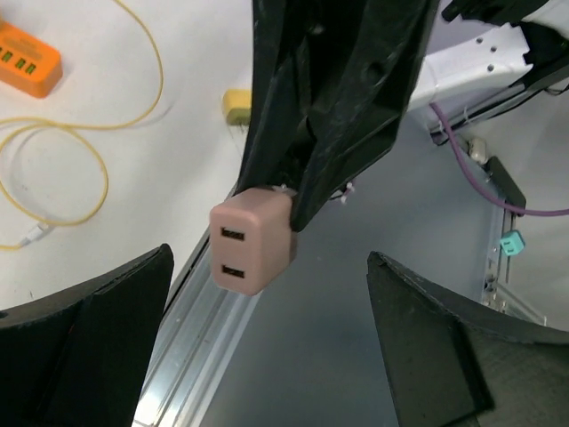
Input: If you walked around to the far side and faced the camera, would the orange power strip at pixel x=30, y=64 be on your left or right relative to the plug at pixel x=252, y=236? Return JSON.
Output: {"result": "right"}
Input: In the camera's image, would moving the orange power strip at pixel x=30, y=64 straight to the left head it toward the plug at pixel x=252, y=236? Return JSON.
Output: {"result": "no"}
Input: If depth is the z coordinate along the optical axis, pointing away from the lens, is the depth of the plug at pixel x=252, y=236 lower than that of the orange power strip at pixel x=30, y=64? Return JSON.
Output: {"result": "yes"}
